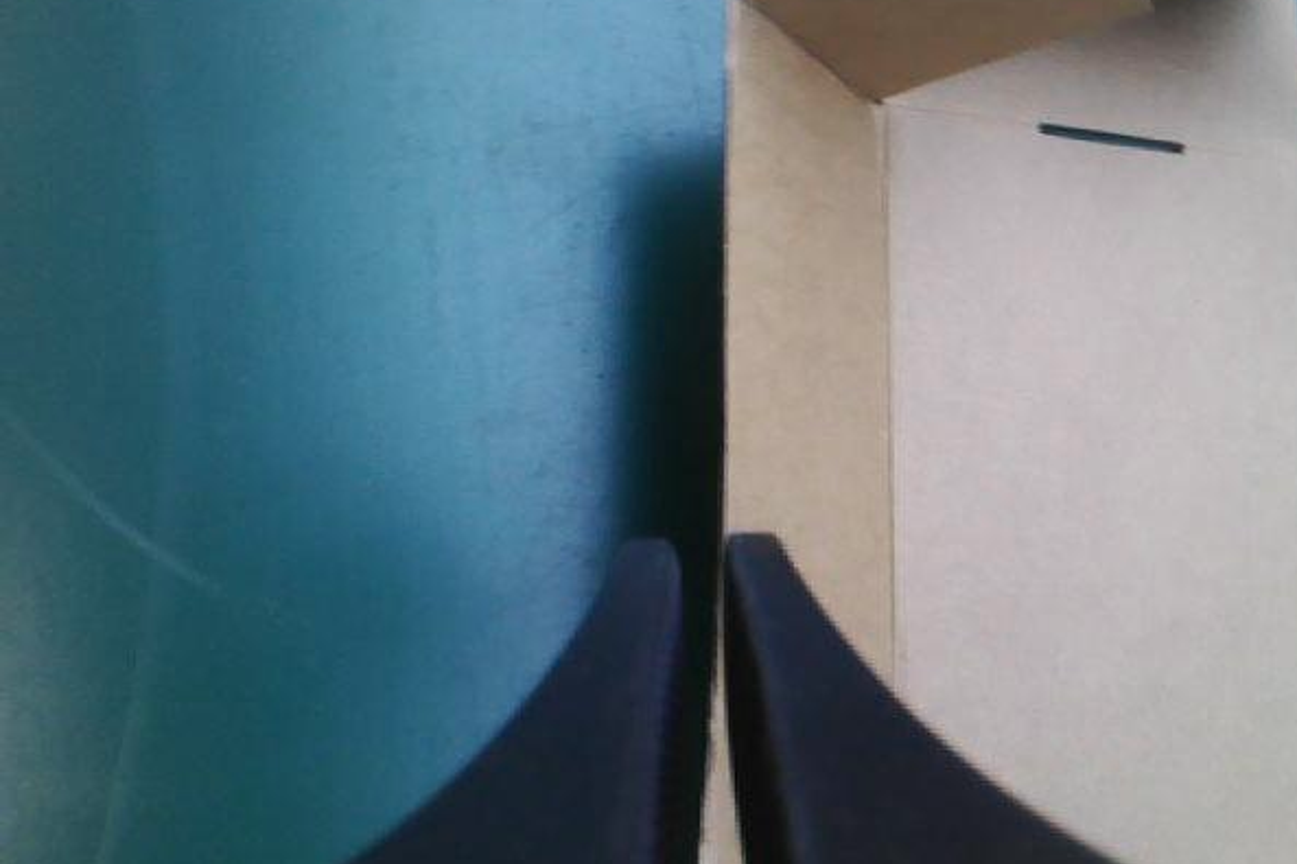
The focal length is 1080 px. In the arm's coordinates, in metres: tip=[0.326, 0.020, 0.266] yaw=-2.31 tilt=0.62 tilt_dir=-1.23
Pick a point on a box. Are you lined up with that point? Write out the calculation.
Box: pixel (1061, 337)
Going straight down, the gripper lands at: (478, 568)
Gap right in the picture ≈ 0.195 m
Gap up in the picture ≈ 0.068 m
Picture right, in the arm's axes = (cos(yaw), sin(yaw)) = (cos(-2.31), sin(-2.31)) = (-0.674, -0.739)
Picture up, in the arm's axes = (-sin(yaw), cos(yaw)) = (0.739, -0.674)
Move = gap right × picture right + gap up × picture up = 0.195 × (-0.674, -0.739) + 0.068 × (0.739, -0.674) = (-0.081, -0.190) m
New position = tip + move = (0.326, 0.020) + (-0.081, -0.190) = (0.245, -0.170) m
Distance to move = √((-0.081)² + (-0.190)²) = 0.207 m
Lined up (within 0.02 m)? 0.207 ≥ 0.02, so no
